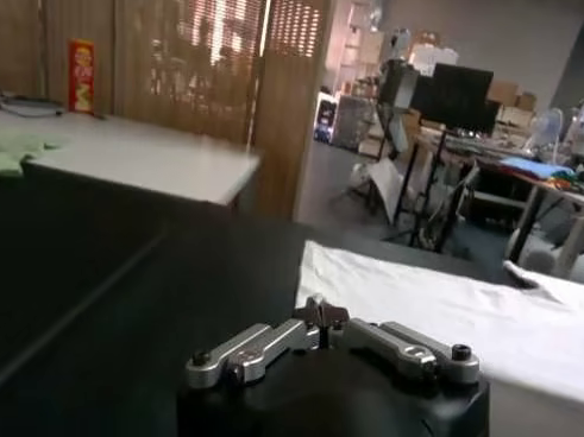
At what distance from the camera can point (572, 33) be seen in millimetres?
6208

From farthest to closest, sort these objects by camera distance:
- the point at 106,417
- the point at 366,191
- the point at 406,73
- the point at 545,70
the point at 545,70 → the point at 366,191 → the point at 406,73 → the point at 106,417

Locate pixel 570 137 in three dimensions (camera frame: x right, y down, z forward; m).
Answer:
(1.923, -0.562, 2.619)

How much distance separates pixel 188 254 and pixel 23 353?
0.22 m

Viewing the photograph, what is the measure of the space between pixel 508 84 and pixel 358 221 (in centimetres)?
488.2

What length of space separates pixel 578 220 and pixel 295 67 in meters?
1.41

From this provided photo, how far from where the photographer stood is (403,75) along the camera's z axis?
9.324 feet

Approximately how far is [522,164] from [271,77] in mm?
1411

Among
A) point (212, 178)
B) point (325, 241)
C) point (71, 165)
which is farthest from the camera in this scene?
point (212, 178)

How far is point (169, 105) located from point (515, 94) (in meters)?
6.64

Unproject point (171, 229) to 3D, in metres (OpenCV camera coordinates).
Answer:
(-0.171, 0.016, 0.562)

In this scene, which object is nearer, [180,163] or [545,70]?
[180,163]

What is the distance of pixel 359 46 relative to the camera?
6.77 meters

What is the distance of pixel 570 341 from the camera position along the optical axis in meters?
0.48

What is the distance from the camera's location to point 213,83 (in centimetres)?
131.3

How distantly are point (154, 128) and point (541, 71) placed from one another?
7.35 metres

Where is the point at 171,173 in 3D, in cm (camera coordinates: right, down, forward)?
(-24.9, -9.2, 81.9)

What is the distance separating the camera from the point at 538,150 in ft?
10.18

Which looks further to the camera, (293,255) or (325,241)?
(325,241)

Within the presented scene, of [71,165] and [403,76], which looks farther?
[403,76]

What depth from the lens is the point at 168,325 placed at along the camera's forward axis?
0.37 m

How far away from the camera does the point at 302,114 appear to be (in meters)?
1.06

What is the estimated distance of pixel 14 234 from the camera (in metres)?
0.47
